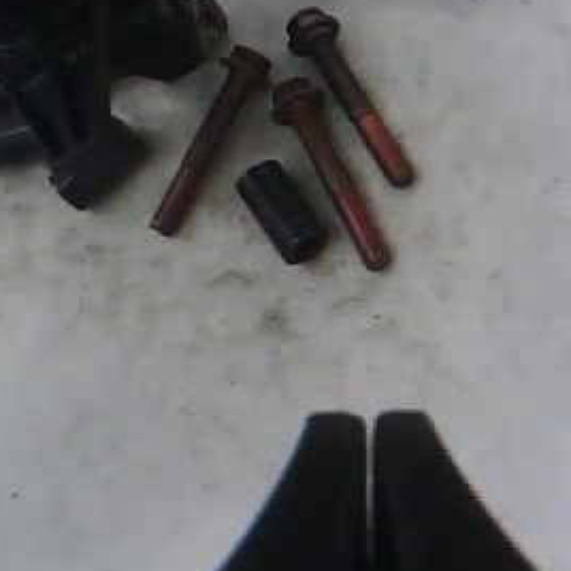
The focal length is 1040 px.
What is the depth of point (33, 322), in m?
0.382
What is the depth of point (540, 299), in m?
0.331
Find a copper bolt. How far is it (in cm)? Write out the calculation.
Pixel: (250, 69)
Endpoints: (165, 235), (255, 54)
Size in the image = sqrt((255 - 165)^2 + (235 - 54)^2) = 202 px
Real size: about 7.3 cm
Depth = focal length * real size / size in the image = 1040 * 7.3 / 202 = 37.6 cm
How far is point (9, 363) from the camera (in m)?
0.379
